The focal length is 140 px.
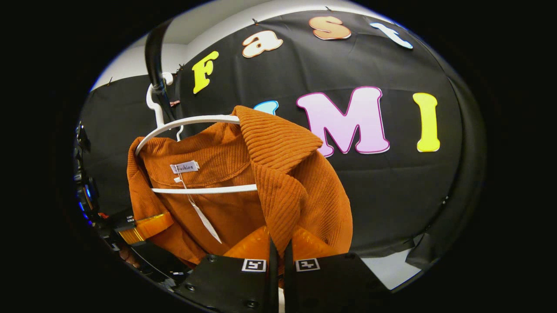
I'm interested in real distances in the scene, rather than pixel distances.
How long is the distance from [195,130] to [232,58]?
573mm

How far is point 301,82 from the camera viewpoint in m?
0.505

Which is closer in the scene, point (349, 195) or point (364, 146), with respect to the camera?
point (364, 146)

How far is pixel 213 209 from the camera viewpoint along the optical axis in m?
0.158

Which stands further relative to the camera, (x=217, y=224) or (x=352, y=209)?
(x=352, y=209)

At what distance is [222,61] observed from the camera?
592 millimetres

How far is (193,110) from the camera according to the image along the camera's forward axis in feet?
2.488

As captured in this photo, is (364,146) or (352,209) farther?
(352,209)

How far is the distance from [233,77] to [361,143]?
2.375 feet

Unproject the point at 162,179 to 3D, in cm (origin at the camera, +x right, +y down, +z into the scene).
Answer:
(-17.5, 3.3, 15.2)

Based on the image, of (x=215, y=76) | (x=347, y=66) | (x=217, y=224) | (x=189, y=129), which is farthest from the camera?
(x=189, y=129)

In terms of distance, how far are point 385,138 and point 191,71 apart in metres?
1.264

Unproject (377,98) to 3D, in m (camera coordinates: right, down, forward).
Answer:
(0.386, -0.273, 0.397)

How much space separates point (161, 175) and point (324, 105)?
1.837 ft

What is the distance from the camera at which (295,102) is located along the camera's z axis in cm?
54.0

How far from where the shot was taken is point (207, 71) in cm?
63.8

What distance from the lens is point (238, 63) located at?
56.8 cm

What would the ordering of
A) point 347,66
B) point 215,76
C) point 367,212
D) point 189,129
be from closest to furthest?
point 347,66, point 367,212, point 215,76, point 189,129

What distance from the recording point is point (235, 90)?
24.49 inches

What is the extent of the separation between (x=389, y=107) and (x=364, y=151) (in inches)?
9.56

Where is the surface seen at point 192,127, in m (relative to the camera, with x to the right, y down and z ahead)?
(-0.589, -0.253, 0.791)

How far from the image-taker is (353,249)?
0.654 meters

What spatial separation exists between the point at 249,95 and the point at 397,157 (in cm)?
74.6
